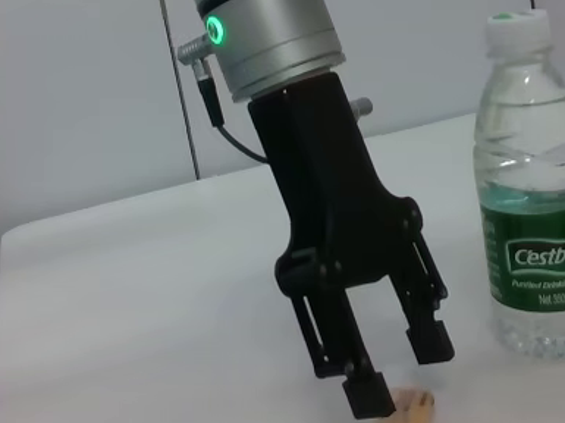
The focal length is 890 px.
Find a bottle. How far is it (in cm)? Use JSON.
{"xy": [533, 160], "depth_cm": 44.6}
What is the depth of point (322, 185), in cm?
39.0
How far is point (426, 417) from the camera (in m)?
0.421
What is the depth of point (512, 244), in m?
0.458
